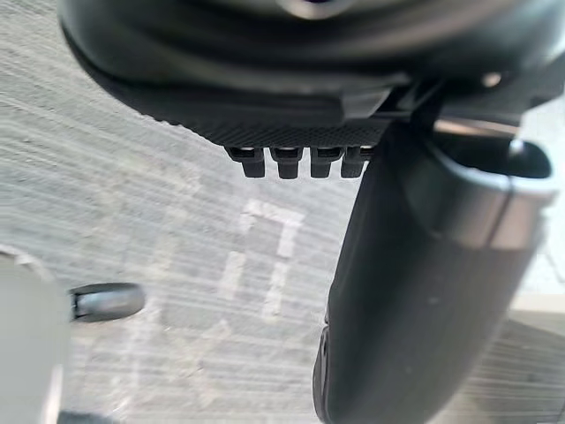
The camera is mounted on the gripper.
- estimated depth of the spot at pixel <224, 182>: 25.6 inches
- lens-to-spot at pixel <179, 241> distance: 22.9 inches
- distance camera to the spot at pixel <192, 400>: 21.7 inches
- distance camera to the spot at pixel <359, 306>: 2.3 inches
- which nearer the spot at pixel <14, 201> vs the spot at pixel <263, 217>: The spot at pixel <14, 201>
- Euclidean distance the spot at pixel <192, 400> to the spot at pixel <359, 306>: 25.4 inches
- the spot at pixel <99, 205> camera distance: 20.5 inches
